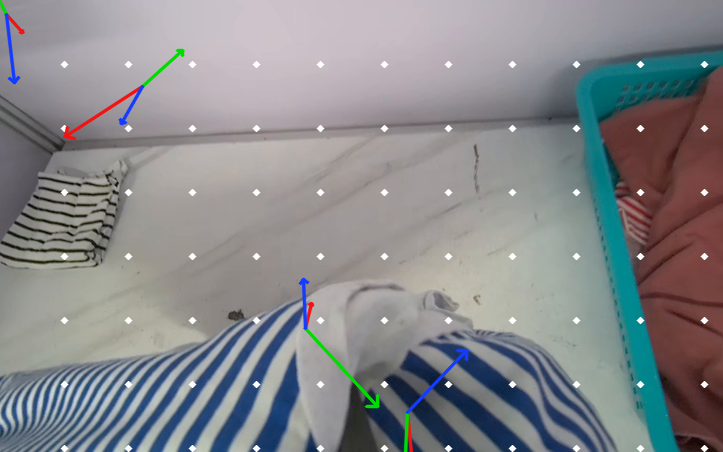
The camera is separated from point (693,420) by twenty-nine centimetres.
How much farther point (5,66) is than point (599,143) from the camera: fifteen centimetres.
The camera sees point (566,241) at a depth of forty-four centimetres.
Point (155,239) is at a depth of fifty-four centimetres.
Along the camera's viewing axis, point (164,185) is fifty-eight centimetres out.
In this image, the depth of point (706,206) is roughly thirty-seven centimetres.
